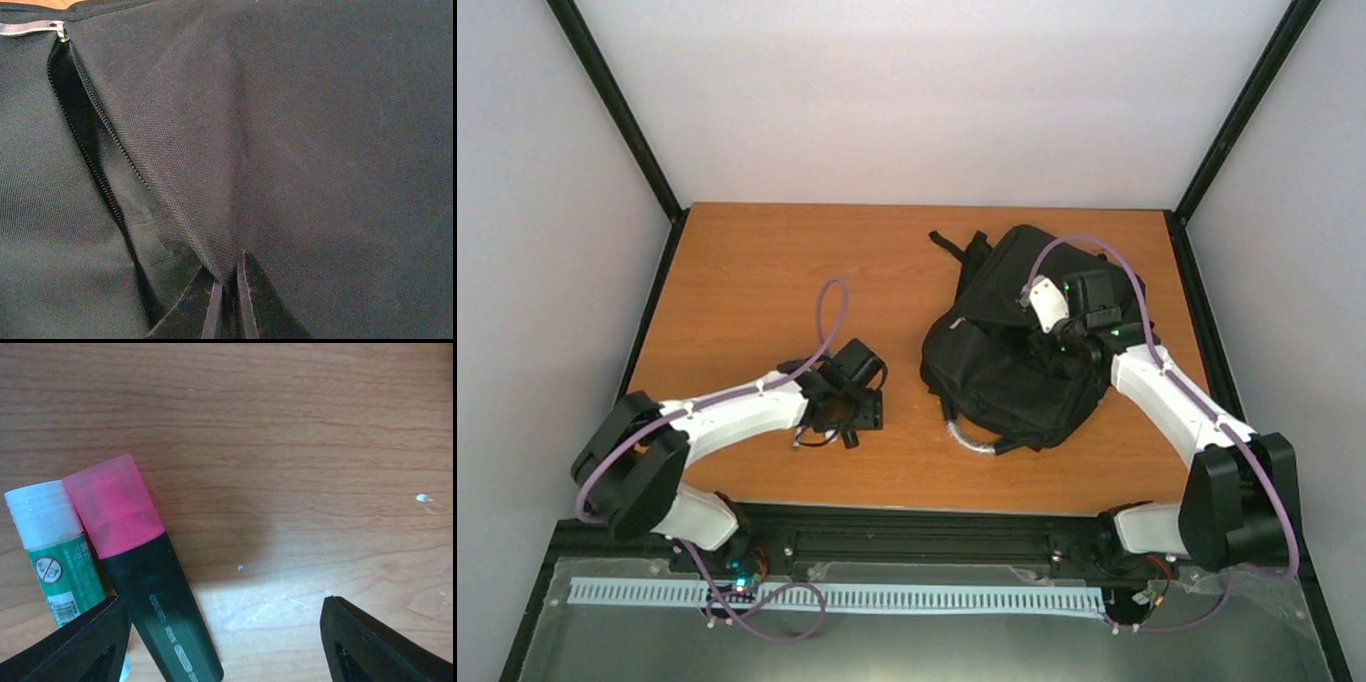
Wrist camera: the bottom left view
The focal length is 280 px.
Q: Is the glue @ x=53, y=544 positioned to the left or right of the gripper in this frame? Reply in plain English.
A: Pretty sure it's left.
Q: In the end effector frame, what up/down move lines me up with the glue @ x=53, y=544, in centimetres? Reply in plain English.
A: You need 2.2 centimeters up.
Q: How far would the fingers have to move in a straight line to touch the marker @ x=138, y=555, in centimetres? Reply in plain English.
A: My estimate: 3.8 centimeters.
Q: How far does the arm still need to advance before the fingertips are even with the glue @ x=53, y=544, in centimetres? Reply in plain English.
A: Still 0.9 centimeters.
